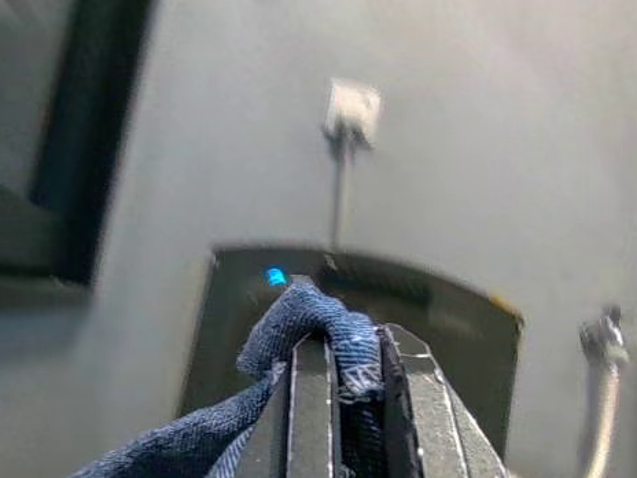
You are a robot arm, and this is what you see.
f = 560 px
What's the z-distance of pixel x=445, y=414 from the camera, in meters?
0.081 meters
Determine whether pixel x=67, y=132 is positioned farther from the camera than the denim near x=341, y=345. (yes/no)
yes
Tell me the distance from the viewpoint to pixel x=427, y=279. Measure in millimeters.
759 millimeters
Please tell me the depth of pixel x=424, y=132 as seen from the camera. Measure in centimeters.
92.8 centimeters
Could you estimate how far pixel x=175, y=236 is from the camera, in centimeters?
85.3 centimeters
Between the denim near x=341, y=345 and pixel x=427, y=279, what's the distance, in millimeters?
677 millimeters
